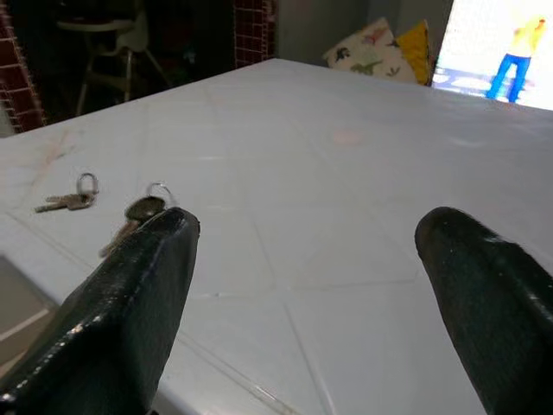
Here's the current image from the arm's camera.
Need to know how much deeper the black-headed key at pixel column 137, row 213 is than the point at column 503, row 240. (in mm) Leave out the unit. 246
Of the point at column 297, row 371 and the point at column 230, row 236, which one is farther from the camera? point at column 230, row 236
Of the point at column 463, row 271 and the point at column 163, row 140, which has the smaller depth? point at column 463, row 271
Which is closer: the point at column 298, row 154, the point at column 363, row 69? point at column 298, row 154
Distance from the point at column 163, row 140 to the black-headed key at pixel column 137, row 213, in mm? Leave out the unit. 186
